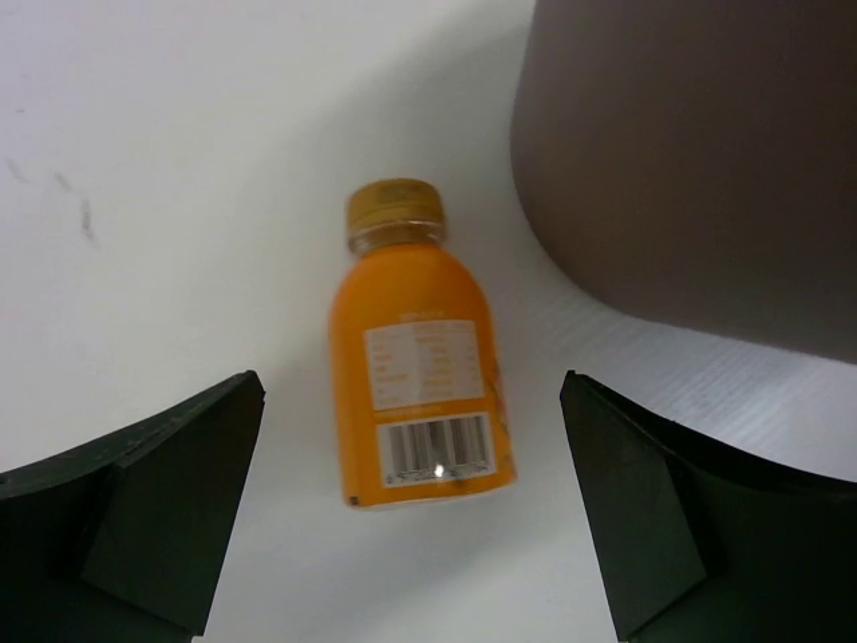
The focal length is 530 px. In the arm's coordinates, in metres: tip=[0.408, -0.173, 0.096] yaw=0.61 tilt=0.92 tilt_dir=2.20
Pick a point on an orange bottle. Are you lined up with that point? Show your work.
Orange bottle: pixel (418, 389)
Spot straight below the gripper: (414, 383)
Error right in the image ~ 0.001 m
Error up in the image ~ -0.002 m
Image right, in the arm's axes = (cos(yaw), sin(yaw)) = (cos(0.61), sin(0.61)) = (0.820, 0.573)
Image up, in the arm's axes = (-sin(yaw), cos(yaw)) = (-0.573, 0.820)
Move = error right * image right + error up * image up = 0.001 * (0.820, 0.573) + (-0.002) * (-0.573, 0.820) = (0.002, -0.001) m
Target = tip + move = (0.408, -0.173) + (0.002, -0.001) = (0.410, -0.174) m
Distance to move = sqrt(0.002**2 + (-0.001)**2) = 0.002 m
Lined up (within 0.02 m)? 0.002 < 0.02, so yes
